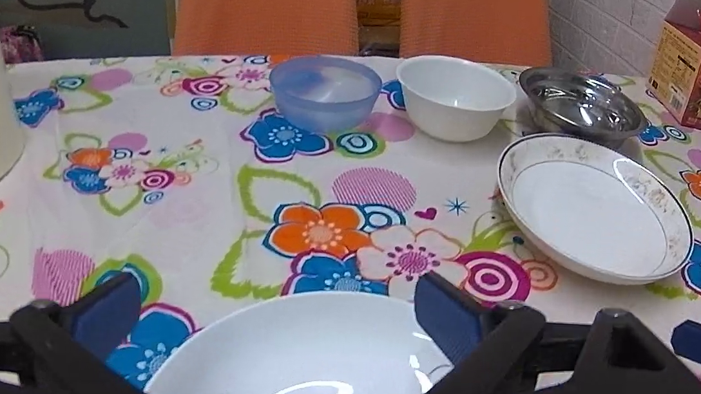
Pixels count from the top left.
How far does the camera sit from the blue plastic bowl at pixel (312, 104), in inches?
15.1 in
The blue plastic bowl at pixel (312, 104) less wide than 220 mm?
Yes
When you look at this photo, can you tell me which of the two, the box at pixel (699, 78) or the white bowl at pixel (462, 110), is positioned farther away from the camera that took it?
The box
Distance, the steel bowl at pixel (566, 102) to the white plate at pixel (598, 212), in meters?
0.158 m
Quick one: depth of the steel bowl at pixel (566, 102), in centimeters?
45.3 cm
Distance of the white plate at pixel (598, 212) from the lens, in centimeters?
34.2 cm
